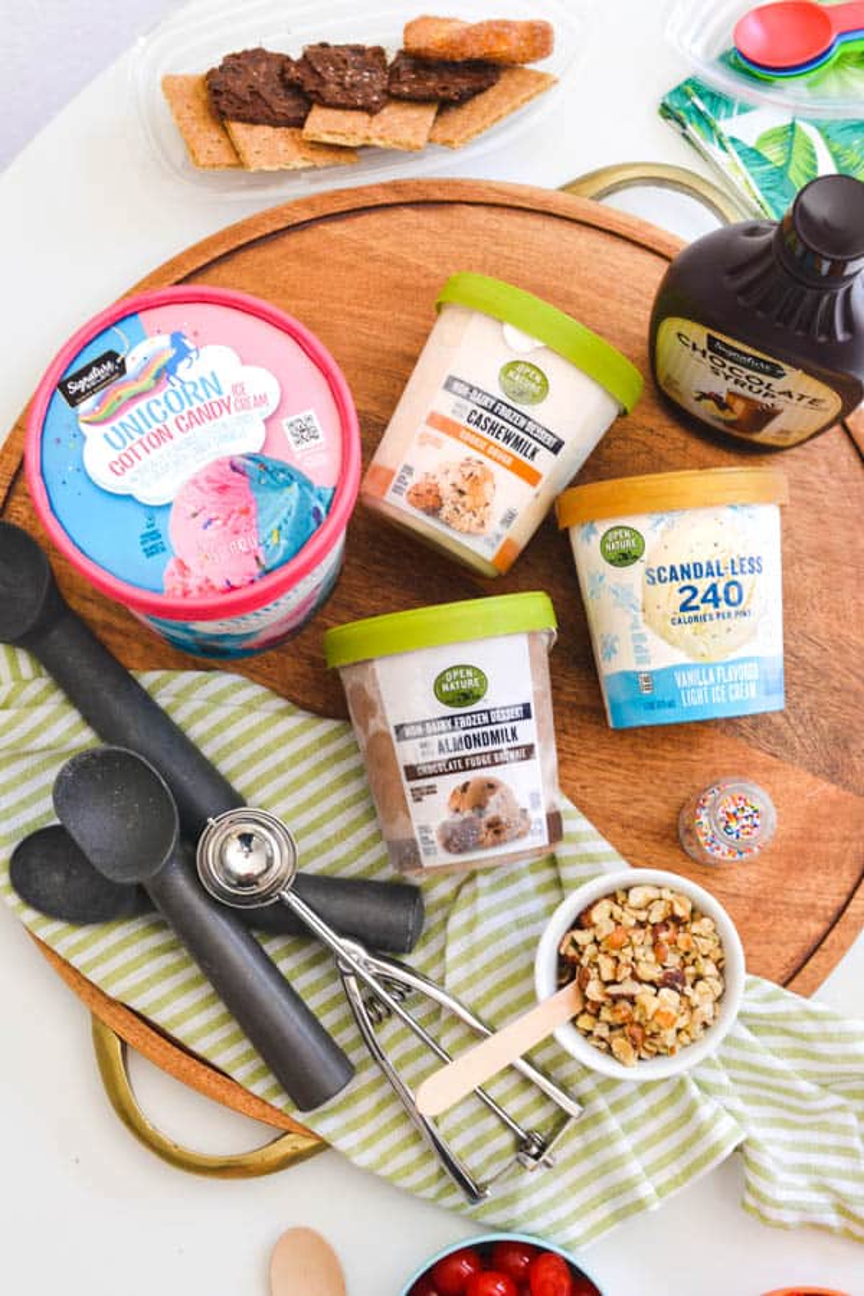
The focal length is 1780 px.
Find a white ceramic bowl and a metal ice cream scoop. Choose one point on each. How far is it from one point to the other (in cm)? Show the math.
White ceramic bowl: at (729, 974), depth ≈ 73.7 cm
Metal ice cream scoop: at (367, 977), depth ≈ 74.7 cm
Difference in the image plane ≈ 15.0 cm
Depth difference = 74.7 - 73.7 = 1.0 cm
Total distance = sqrt(difference in the image plane^2 + depth difference^2) = sqrt(15.0^2 + 1.0^2) = 15.0 cm
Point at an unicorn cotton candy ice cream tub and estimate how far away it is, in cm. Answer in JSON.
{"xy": [199, 467], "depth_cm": 68.8}
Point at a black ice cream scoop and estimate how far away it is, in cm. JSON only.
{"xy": [110, 902], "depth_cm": 75.8}
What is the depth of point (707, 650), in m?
0.741
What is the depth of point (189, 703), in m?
0.779
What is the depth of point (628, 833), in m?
0.787
